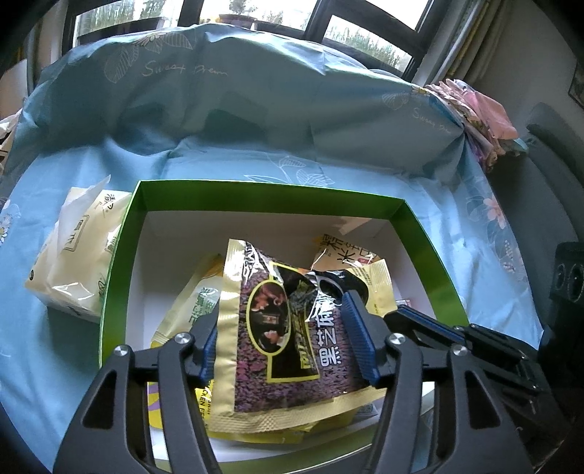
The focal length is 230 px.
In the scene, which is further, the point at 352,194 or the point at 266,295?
the point at 352,194

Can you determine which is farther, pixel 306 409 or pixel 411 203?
pixel 411 203

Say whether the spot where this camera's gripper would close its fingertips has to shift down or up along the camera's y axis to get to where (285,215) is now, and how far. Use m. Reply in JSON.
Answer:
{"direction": "up", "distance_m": 0.057}

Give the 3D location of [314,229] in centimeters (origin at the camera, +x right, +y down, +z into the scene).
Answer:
(2.3, -0.9, 23.2)

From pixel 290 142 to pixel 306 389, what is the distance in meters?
0.360

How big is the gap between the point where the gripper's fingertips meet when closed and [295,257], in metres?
0.095

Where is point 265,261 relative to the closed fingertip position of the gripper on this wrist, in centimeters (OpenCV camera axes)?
(-1.3, -2.4, -2.5)

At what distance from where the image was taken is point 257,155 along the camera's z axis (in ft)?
1.055

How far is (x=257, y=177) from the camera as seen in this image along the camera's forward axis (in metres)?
0.290

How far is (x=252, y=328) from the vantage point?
8.6 centimetres

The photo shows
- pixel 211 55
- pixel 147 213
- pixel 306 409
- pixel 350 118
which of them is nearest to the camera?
pixel 306 409

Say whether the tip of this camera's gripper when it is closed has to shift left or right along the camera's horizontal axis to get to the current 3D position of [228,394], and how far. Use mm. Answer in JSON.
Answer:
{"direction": "left", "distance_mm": 25}

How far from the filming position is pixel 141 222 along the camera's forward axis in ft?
0.497

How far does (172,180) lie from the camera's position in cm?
15.2

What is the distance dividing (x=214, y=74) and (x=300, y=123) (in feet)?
0.594

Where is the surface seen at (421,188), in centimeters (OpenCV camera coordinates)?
(27.1, -10.6, 41.0)

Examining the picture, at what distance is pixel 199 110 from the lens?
307 mm

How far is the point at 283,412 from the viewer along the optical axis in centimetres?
7.6

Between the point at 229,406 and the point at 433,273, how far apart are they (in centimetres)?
20.9

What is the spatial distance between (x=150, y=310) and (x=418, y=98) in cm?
63.9

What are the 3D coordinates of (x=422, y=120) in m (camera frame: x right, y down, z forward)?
(0.325, -0.296, 0.435)

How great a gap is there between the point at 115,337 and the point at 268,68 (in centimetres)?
42.0

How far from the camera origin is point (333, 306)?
0.391 ft

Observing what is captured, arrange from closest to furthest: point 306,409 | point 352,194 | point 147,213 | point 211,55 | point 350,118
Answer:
point 306,409
point 147,213
point 352,194
point 211,55
point 350,118

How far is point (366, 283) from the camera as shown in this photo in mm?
134

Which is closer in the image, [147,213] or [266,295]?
[266,295]

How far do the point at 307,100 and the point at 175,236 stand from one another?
0.326m
